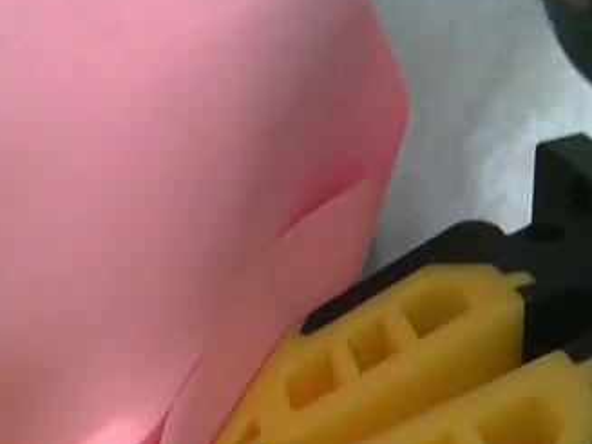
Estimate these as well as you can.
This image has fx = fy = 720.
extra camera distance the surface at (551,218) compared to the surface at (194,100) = 3.7 centimeters.
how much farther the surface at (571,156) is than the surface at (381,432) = 3.1 centimeters.
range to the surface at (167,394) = 11.4 centimeters.
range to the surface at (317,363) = 12.7 centimeters.
